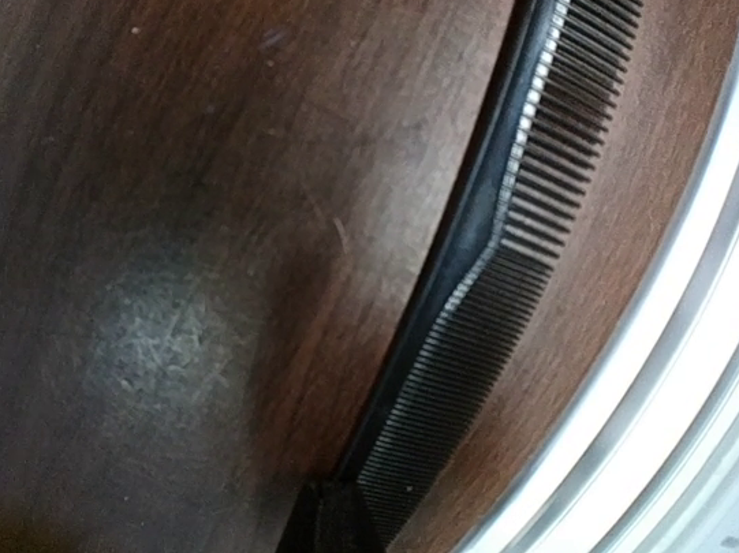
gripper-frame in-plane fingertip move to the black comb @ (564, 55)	Right 1.7 in, up 3.7 in.
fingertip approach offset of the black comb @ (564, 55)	0.8 in.
